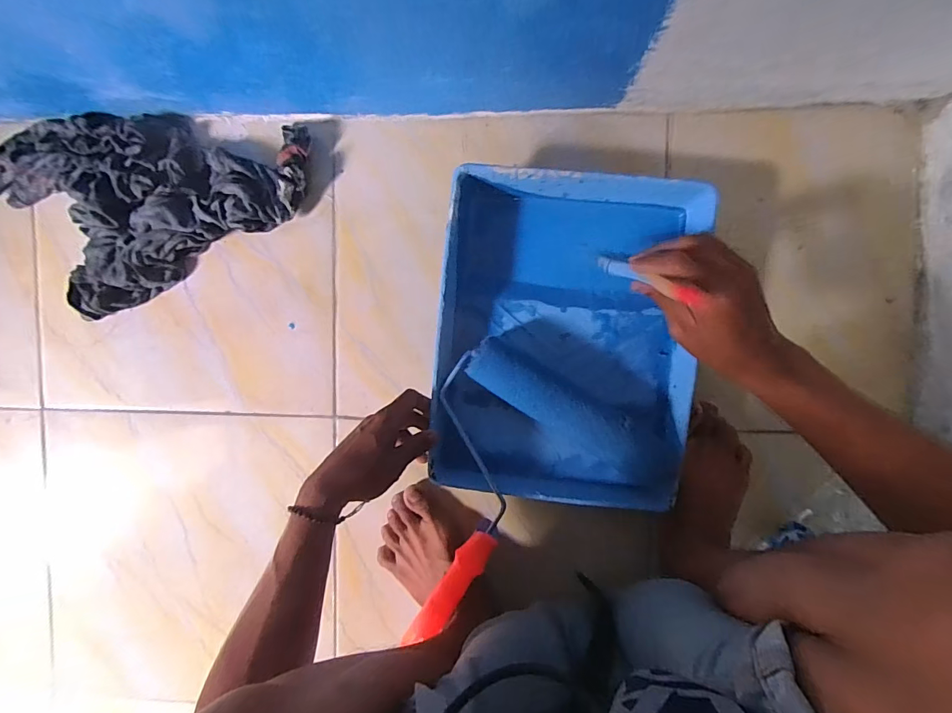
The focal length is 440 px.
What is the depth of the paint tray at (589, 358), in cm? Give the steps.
Endpoints: (591, 172), (554, 503)
Real size ≈ 37.4 cm
Size in the image = √((591 − 554)² + (503 − 172)²) = 333 px
Depth = focal length × real size ÷ size in the image = 440 × 37.4 ÷ 333 = 49.4 cm
